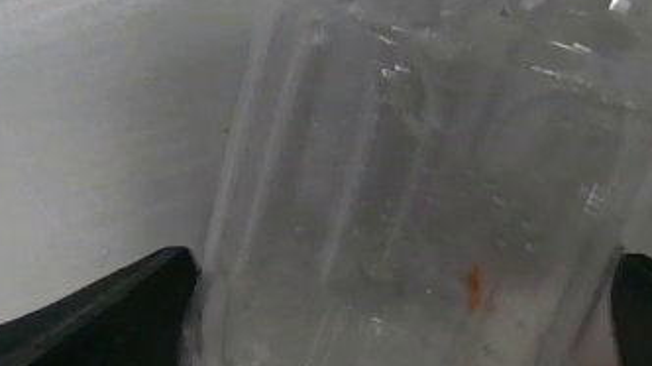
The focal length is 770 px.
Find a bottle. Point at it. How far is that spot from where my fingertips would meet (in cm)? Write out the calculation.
Where the fingertips would meet: at (403, 267), depth ≈ 14.9 cm
Bottle: at (482, 40), depth ≈ 13.8 cm
Ahead = object depth − fingertip depth = 13.8 − 14.9 = -1.1 cm
Right of the fingertips ≈ 1.4 cm
Down from the fingertips ≈ -4.2 cm
Total distance = √(ahead² + right² + down²) = √((-1.1)² + 1.4² + (-4.2)²) = 4.6 cm
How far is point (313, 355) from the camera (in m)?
0.161
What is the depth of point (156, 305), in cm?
12.8
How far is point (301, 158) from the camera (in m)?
0.145
